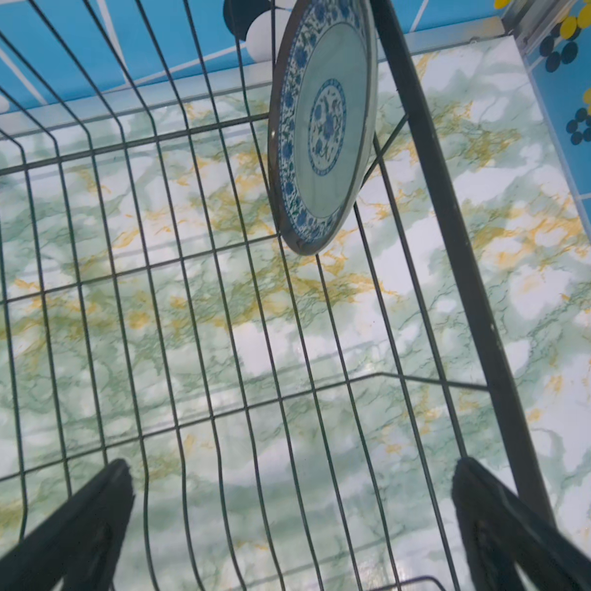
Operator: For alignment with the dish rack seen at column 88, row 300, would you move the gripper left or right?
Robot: left
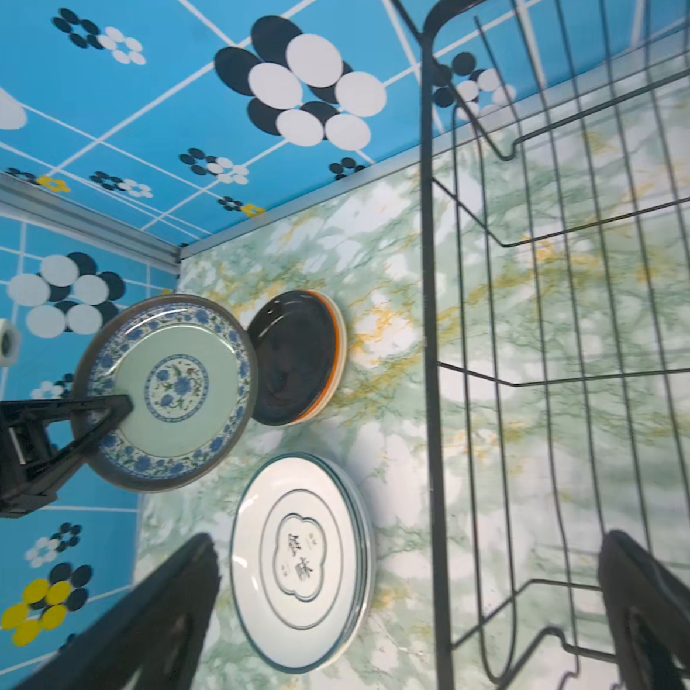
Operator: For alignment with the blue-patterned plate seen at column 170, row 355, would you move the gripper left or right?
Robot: left
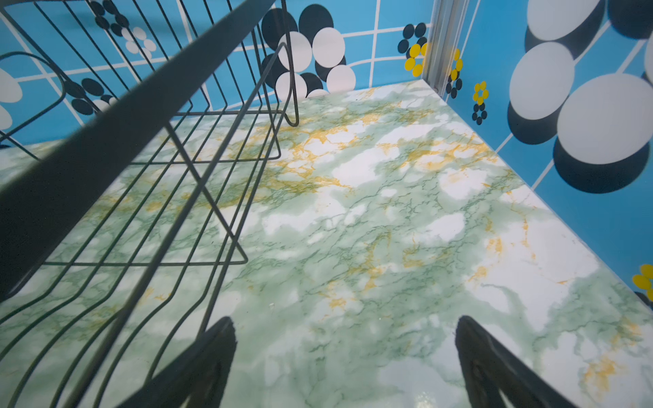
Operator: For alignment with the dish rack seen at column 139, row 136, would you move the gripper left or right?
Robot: left
